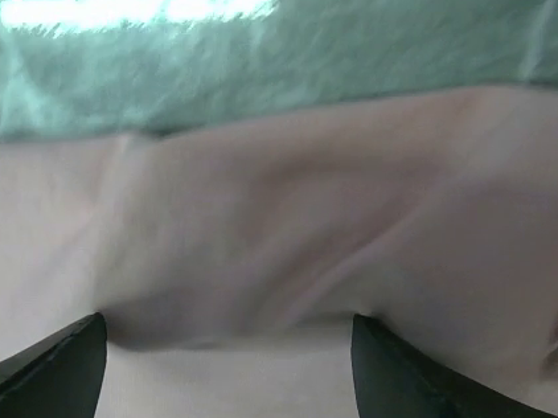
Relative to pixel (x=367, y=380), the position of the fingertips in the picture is higher.
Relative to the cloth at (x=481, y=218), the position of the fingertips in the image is lower.
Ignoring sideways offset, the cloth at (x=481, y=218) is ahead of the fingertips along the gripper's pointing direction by 1.2 cm.
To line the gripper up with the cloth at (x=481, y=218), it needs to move 6.5 cm to the right.
